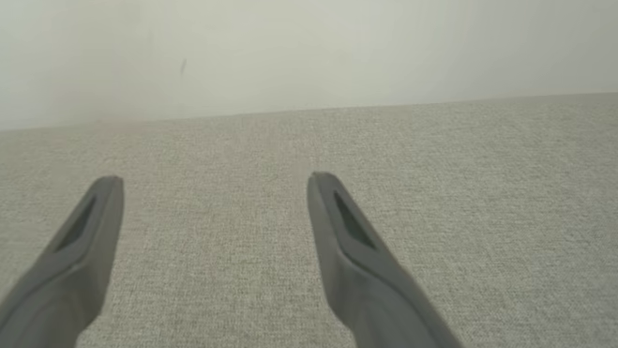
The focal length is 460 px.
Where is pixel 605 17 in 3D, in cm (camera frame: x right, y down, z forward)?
(31.2, -16.7, 53.8)

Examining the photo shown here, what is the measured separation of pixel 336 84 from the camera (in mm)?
555

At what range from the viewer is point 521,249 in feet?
0.76

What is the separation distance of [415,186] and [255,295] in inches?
4.83

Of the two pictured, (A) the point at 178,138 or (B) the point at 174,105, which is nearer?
(A) the point at 178,138

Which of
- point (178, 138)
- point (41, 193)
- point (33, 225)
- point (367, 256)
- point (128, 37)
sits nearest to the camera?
point (367, 256)

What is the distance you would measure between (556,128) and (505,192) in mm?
115

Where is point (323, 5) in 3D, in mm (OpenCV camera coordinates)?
(14, -185, 512)

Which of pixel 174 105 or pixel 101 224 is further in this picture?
pixel 174 105

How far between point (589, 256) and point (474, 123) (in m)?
0.15

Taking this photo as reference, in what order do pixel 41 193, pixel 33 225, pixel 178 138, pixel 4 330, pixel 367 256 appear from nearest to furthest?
pixel 4 330 → pixel 367 256 → pixel 33 225 → pixel 41 193 → pixel 178 138

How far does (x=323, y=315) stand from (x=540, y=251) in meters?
0.11

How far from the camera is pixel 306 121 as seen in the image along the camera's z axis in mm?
368

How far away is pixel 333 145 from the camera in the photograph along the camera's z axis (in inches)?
12.68

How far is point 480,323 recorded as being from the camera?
0.19 m

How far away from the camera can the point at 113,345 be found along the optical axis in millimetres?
175

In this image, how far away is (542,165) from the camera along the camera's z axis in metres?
0.30

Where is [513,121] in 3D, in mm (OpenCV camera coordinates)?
(148, -39, 364)

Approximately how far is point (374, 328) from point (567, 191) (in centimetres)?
23.8

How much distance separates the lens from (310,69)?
545 millimetres

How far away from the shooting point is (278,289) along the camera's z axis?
0.667 feet

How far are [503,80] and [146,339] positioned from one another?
0.51m

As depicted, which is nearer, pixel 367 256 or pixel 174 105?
pixel 367 256
